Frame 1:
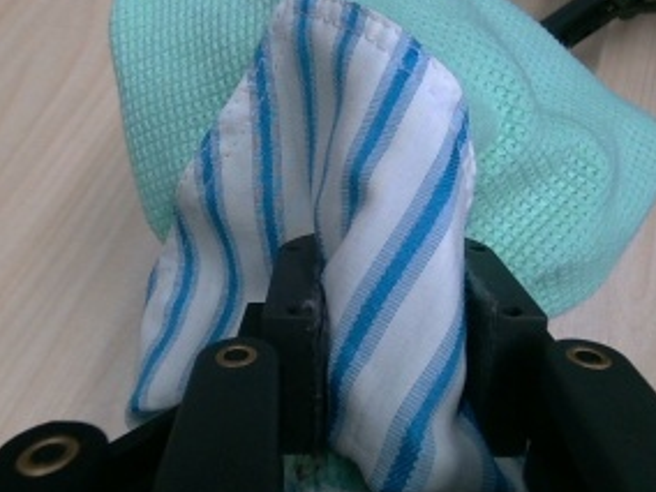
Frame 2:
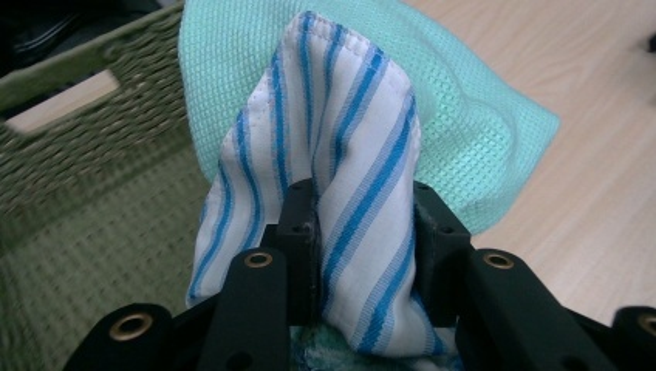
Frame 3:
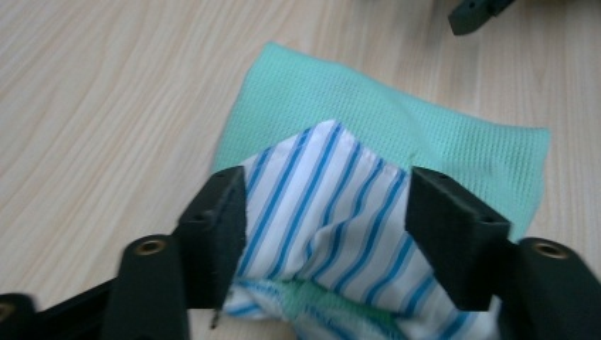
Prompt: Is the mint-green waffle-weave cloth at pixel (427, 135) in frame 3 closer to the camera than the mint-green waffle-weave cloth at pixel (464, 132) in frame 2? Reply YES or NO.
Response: NO.

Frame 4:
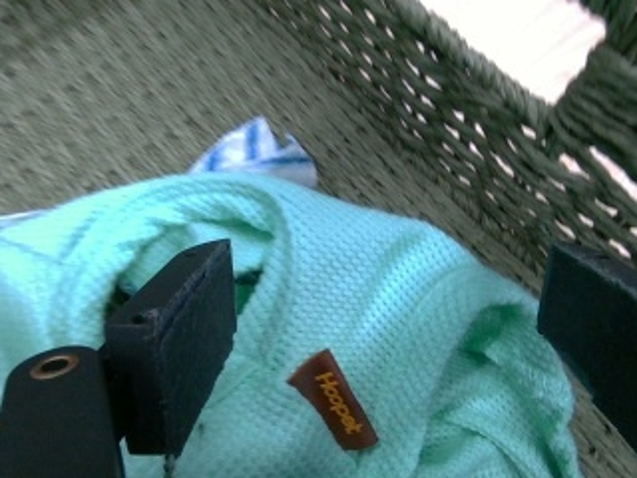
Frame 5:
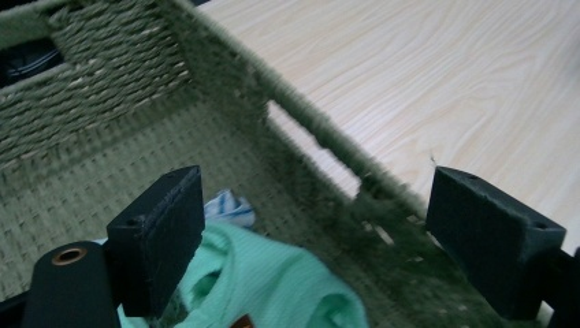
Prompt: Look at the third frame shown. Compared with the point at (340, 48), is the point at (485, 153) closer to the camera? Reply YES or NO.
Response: YES.

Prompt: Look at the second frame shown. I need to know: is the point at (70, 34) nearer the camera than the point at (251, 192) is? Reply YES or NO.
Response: NO.

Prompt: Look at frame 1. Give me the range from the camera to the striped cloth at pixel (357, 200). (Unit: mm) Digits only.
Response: 85

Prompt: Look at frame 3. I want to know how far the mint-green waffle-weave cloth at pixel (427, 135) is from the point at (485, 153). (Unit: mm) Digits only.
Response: 31

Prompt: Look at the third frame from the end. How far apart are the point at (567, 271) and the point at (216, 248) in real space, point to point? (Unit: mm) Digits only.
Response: 70

